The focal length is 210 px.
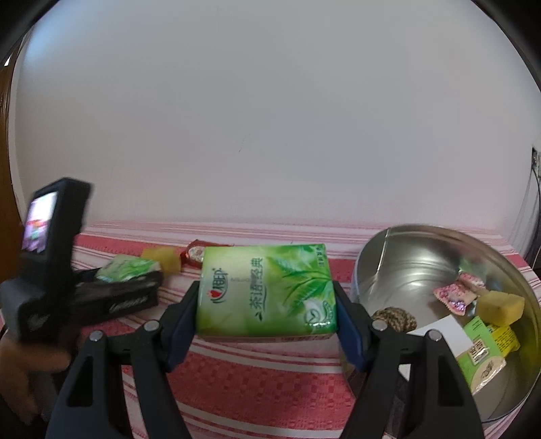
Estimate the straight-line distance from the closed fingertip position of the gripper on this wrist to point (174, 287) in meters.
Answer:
0.161

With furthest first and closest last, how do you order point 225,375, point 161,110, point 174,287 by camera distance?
point 161,110, point 174,287, point 225,375

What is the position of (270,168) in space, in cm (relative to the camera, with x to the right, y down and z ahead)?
(1.0, -10.8, 36.5)

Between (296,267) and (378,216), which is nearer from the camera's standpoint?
(296,267)

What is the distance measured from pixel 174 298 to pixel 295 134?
308mm

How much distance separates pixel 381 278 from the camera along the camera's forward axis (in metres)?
0.226

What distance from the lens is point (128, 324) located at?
0.600ft

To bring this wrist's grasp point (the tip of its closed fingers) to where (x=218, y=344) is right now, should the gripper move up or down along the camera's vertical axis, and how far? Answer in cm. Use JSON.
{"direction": "down", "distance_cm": 7.3}

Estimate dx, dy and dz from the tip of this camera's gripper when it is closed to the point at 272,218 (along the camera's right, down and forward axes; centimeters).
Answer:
(1.5, -5.6, 28.6)

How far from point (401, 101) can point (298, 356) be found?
406 millimetres

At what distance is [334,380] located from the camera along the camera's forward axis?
13.2 cm

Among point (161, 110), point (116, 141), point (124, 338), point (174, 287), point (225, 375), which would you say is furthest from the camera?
point (116, 141)

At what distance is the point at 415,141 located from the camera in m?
0.283

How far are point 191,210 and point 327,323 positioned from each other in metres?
0.407

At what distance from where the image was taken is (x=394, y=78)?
0.774 ft

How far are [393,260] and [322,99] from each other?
0.888ft

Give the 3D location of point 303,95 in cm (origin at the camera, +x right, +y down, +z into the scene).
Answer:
(6.3, -22.1, 29.0)

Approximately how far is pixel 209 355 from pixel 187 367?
0.024 m

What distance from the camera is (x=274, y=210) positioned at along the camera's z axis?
40.5 centimetres

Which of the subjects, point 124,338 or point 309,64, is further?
point 309,64

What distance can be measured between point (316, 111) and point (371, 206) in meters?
0.202

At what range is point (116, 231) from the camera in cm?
41.3

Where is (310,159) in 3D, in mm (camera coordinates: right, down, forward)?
(80, -121, 344)

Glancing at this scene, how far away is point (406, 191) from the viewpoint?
0.333m

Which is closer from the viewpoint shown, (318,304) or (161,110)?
(318,304)

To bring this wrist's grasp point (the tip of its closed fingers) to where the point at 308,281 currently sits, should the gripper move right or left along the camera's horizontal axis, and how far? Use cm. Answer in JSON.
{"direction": "right", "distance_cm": 2.1}

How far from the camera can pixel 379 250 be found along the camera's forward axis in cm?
23.1
